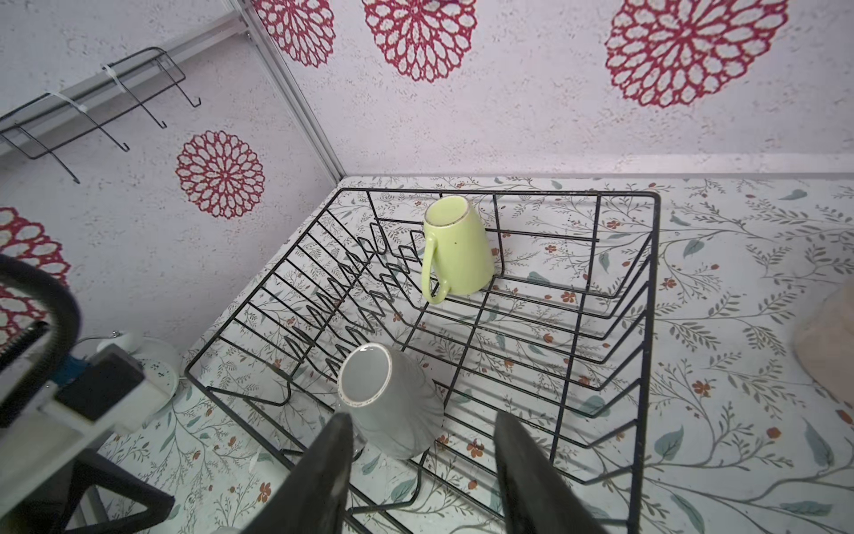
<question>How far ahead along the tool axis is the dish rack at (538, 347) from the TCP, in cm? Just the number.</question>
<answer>21.1</answer>
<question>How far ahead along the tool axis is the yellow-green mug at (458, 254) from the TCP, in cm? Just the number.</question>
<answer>26.2</answer>
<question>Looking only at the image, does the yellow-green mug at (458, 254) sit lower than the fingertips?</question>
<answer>no</answer>
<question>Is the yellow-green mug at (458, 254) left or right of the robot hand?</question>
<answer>right</answer>
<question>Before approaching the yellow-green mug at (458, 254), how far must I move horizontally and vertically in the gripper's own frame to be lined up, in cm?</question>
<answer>right by 3.9; down by 6.5</answer>
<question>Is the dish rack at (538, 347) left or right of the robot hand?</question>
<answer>right</answer>
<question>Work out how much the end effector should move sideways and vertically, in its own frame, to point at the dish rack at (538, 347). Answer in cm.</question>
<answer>right by 13.3; down by 15.4</answer>
